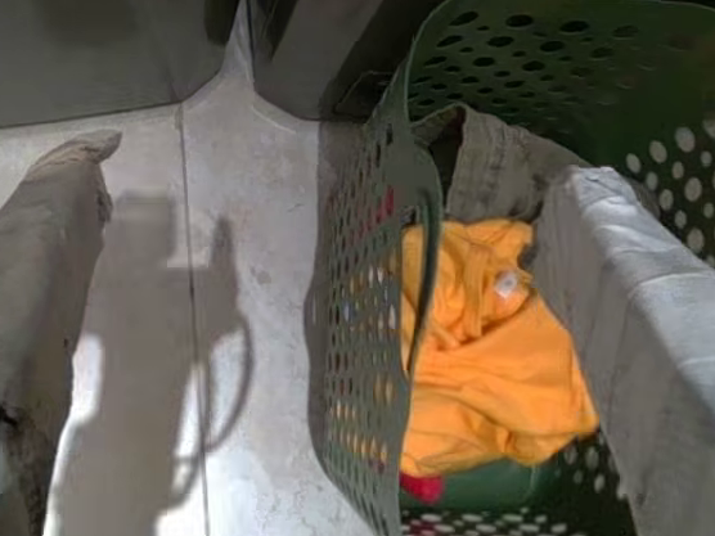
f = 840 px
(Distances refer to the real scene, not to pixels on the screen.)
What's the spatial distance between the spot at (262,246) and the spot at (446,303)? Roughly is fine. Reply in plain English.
As the crow flies, the spot at (262,246) to the spot at (446,303) is 23 centimeters.
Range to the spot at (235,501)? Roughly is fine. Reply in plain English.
In this image, the depth of the spot at (235,501) is roughly 73 centimeters.
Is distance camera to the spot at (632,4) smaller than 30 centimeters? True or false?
False
